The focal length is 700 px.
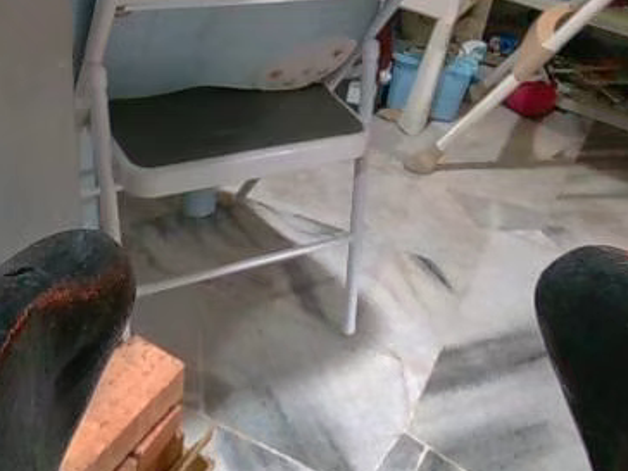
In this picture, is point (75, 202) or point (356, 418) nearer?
point (75, 202)

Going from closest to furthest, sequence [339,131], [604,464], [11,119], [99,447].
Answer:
[604,464]
[11,119]
[99,447]
[339,131]

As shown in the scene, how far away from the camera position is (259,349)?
116.5 cm

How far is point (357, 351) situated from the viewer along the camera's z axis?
1200mm

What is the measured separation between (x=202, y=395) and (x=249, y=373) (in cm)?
9.0

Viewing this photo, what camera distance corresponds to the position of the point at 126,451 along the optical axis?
31.32 inches

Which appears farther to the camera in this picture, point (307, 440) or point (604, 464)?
point (307, 440)

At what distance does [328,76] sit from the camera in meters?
1.064

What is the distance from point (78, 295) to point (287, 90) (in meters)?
0.984

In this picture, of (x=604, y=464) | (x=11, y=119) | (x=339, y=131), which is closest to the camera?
(x=604, y=464)

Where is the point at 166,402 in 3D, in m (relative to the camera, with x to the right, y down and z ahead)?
(-0.182, 0.206, 0.850)

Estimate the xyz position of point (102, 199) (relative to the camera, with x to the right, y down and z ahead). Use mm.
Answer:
(-263, -45, 856)

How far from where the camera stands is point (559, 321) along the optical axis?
0.099 metres

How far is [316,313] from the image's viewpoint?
1258mm

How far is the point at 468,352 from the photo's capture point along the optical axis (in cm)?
124.3

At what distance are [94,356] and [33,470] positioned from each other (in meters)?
0.018

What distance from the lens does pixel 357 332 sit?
48.80 inches

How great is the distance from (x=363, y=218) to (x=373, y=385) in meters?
0.272

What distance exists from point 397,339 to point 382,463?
266 millimetres

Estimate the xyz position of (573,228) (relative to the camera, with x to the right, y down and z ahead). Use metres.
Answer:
(0.586, -0.015, 1.629)

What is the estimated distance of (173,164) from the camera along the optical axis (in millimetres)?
860

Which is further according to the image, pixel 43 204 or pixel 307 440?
pixel 307 440

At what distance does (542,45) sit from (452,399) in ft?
2.722
